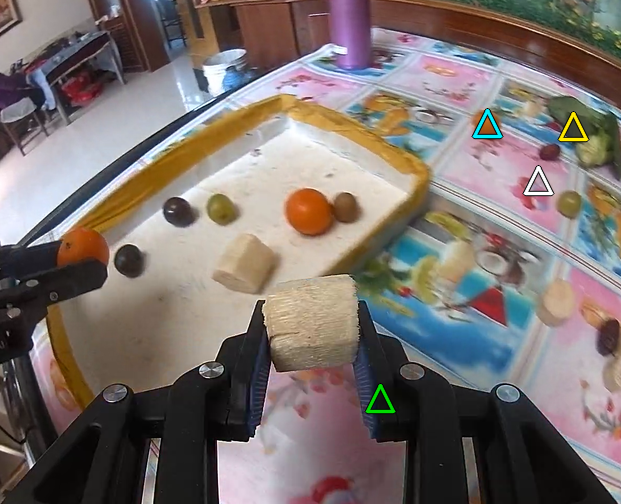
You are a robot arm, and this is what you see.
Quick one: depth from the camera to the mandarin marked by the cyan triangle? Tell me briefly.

It's about 28.6 centimeters away.

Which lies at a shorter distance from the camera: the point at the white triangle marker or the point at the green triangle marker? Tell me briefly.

The point at the green triangle marker, I think.

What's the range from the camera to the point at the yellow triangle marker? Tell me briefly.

Approximately 27.3 centimeters.

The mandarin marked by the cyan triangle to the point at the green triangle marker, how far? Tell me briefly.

Looks like 32.3 centimeters.

